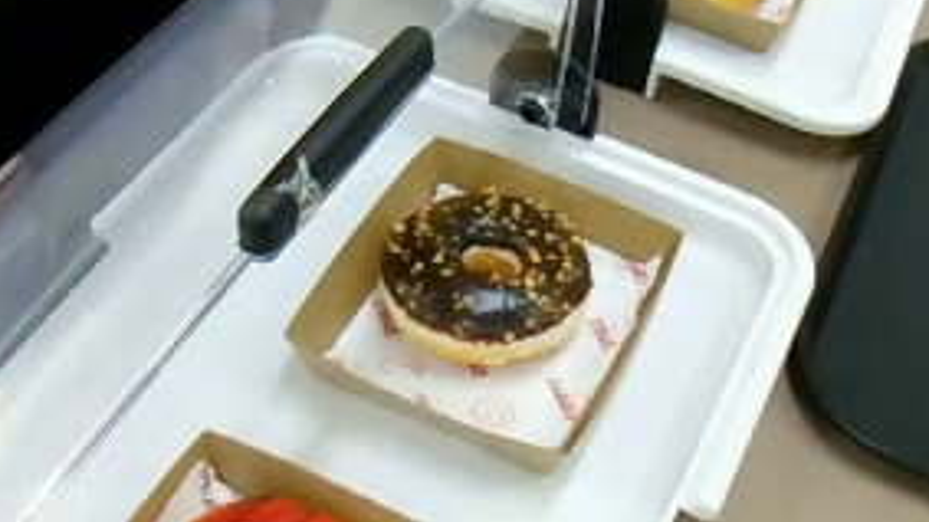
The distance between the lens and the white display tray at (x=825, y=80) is 0.653 meters.
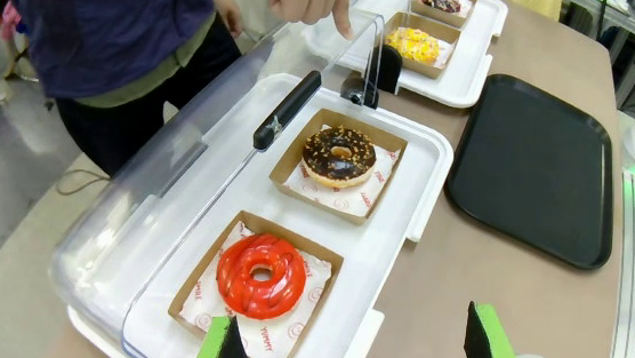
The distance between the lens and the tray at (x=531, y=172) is 0.572 meters.
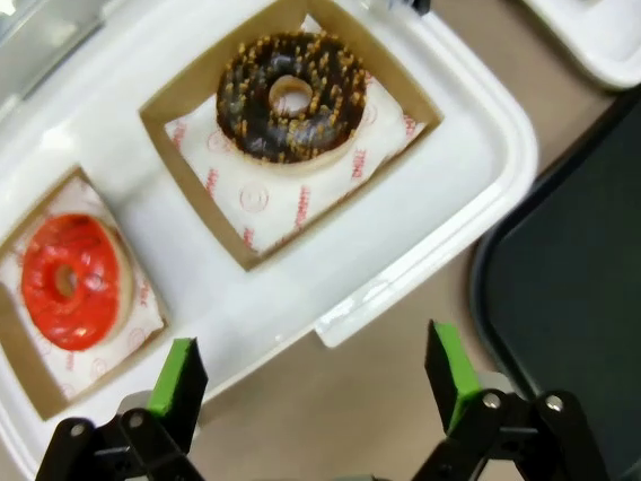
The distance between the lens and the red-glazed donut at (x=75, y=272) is 0.240 meters.
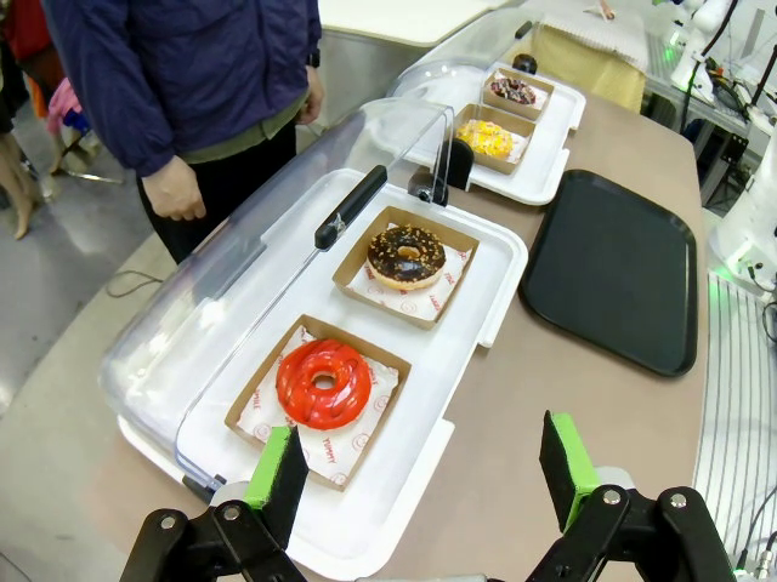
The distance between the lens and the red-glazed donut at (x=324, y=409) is 0.397 meters.
